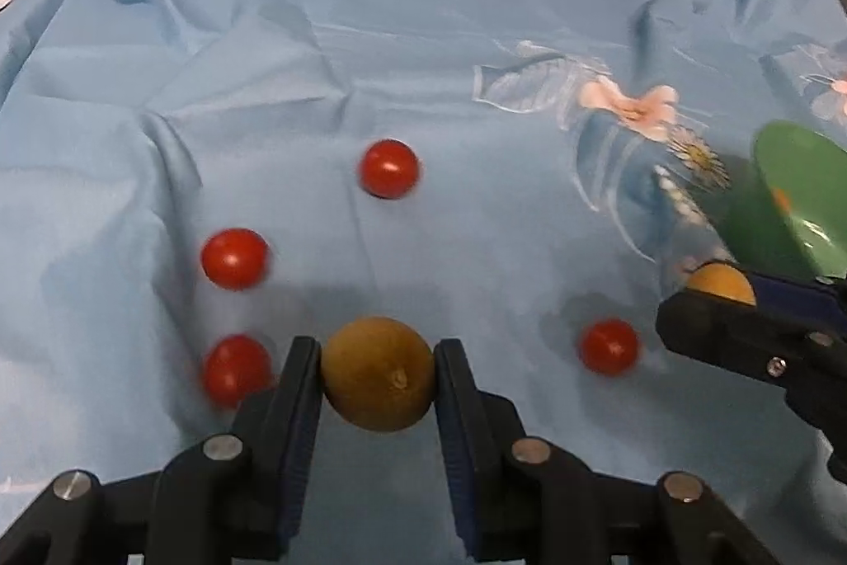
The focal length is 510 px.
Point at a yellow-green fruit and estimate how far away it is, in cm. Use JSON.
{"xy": [379, 374], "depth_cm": 10.4}
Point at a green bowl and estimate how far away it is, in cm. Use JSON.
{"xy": [810, 210], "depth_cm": 29.2}
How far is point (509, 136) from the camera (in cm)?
30.8
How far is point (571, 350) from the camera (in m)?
0.22
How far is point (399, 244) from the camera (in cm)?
25.1
